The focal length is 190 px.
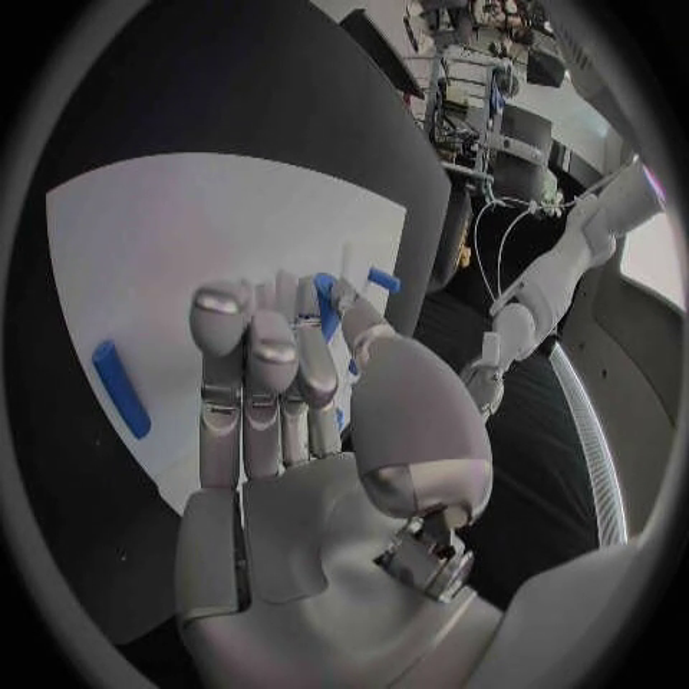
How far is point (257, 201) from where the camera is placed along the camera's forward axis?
0.11 metres

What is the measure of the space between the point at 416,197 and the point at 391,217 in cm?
11.6

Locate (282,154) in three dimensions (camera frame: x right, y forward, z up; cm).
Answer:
(-4.0, 10.9, 10.8)

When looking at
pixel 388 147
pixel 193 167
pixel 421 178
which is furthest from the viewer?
pixel 421 178

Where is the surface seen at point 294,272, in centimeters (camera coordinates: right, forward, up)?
(-3.7, 15.9, 5.0)

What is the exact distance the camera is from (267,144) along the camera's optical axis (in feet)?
0.32

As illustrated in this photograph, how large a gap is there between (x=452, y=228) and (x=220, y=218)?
1518 mm

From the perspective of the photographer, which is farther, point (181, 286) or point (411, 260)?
point (411, 260)

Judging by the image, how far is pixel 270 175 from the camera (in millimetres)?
109

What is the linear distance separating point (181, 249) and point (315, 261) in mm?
114

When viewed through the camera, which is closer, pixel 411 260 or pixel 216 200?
pixel 216 200

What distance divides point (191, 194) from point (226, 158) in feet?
0.09

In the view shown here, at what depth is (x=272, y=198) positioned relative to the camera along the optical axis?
11.7 centimetres

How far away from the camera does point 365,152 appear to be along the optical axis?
0.17 metres

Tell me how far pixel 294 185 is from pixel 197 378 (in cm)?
13.6

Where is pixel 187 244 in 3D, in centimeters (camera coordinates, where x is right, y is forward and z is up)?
(-8.6, 8.5, 4.6)

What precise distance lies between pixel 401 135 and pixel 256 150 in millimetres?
222

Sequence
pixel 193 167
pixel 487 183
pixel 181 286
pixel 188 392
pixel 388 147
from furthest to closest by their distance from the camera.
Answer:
pixel 487 183, pixel 388 147, pixel 188 392, pixel 181 286, pixel 193 167

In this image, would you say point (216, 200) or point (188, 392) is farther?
point (188, 392)

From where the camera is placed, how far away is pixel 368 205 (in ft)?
0.67

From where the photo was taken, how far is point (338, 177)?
0.515ft

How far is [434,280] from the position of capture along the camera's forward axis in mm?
1341

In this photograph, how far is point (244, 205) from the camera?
0.342ft
